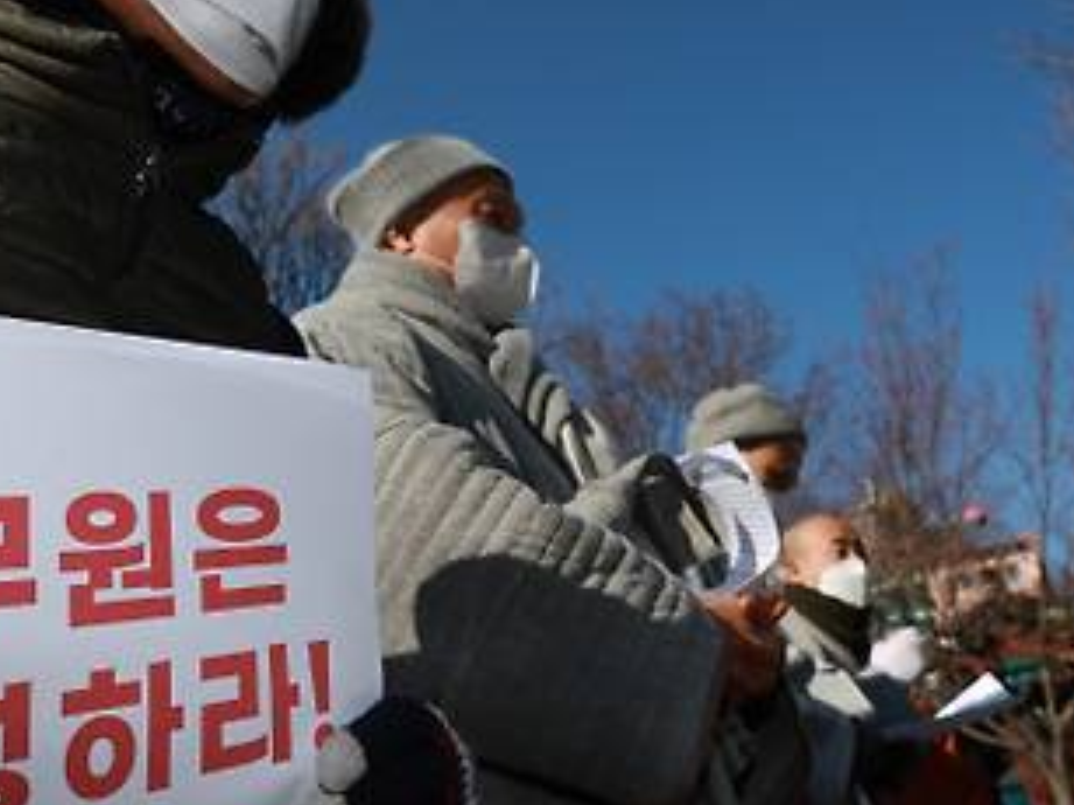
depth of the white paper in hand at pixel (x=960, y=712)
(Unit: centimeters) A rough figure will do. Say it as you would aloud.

two hundred two centimetres

